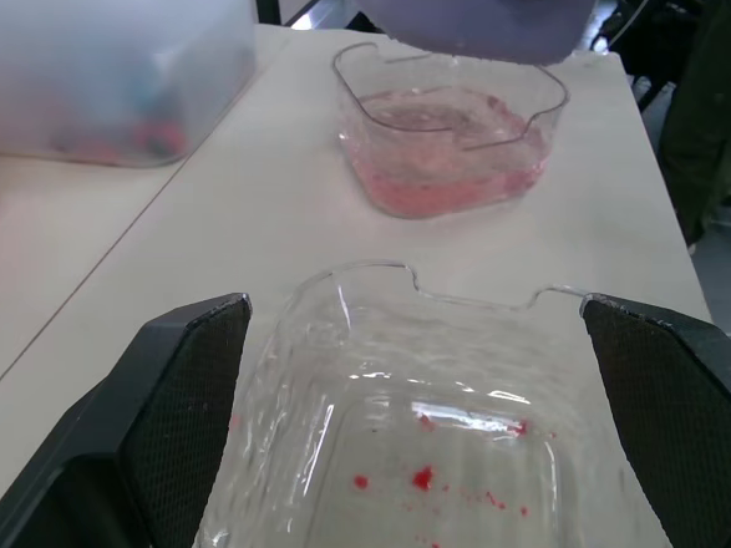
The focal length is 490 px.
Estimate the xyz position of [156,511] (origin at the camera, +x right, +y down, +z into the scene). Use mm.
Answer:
(-26, 30, 62)

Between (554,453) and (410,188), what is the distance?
0.185m

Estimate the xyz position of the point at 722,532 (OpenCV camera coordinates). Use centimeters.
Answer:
(4.5, 3.3, 6.1)

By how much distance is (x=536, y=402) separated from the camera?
250 millimetres

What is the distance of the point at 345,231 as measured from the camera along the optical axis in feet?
1.141

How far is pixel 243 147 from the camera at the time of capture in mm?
428

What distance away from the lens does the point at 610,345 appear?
90 millimetres

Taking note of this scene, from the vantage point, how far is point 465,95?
17.44 inches

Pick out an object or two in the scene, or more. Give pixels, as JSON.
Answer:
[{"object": "purple colander", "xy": [472, 18]}, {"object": "table", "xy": [223, 211]}, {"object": "red-flecked clear bowl", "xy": [300, 390]}]

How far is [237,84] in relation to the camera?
47.9 cm

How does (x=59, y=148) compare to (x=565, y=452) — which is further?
(x=59, y=148)

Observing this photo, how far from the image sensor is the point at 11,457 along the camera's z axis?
234mm

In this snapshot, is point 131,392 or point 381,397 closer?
point 131,392

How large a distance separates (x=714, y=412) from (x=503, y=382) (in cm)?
20.0

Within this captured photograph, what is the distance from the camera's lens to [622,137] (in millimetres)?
444

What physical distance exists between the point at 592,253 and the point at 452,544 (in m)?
0.217

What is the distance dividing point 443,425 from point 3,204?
0.367m

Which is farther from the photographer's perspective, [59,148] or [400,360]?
[59,148]
